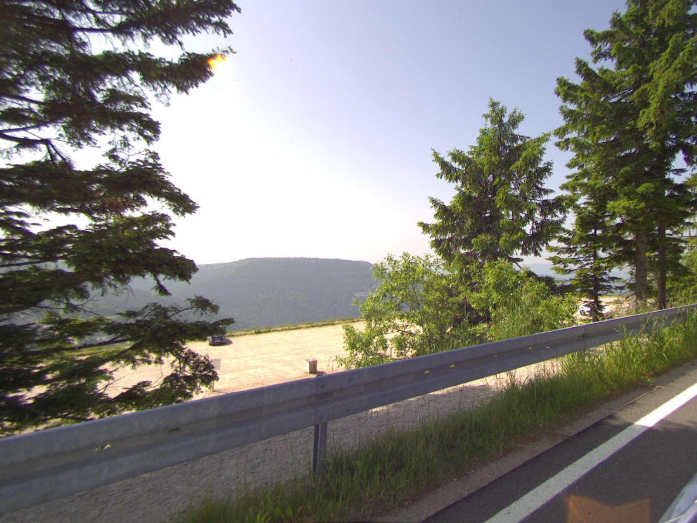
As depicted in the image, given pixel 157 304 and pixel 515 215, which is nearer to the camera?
pixel 157 304

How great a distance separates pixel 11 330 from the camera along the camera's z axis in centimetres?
590

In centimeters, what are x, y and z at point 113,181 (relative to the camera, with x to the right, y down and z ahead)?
(-303, -100, 572)

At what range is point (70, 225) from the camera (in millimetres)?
8087

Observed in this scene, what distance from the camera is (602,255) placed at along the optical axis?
1727 cm

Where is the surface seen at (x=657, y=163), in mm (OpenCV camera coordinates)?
(13442, -4105, 18218)

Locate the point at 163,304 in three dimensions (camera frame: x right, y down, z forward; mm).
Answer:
(-3097, 696, 7393)

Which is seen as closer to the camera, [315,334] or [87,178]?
[87,178]

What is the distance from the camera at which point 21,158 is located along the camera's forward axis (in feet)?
21.3

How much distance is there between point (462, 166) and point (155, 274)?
953 centimetres

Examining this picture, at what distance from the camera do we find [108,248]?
190 inches

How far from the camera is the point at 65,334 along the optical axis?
7.22 meters

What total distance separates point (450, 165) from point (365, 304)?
543cm

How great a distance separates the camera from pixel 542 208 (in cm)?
1187

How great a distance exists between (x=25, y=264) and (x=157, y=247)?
1603 mm

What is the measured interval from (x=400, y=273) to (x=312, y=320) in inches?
1813

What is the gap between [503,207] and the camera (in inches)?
456

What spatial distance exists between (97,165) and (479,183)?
9.06 meters

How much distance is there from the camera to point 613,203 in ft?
51.6

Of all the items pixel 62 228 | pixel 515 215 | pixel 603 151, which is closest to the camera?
pixel 62 228

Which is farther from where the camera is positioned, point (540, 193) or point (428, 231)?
point (428, 231)

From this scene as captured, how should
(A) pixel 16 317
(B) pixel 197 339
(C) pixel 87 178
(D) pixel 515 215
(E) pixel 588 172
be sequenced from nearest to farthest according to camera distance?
1. (C) pixel 87 178
2. (A) pixel 16 317
3. (D) pixel 515 215
4. (E) pixel 588 172
5. (B) pixel 197 339

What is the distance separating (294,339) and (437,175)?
35.8 m
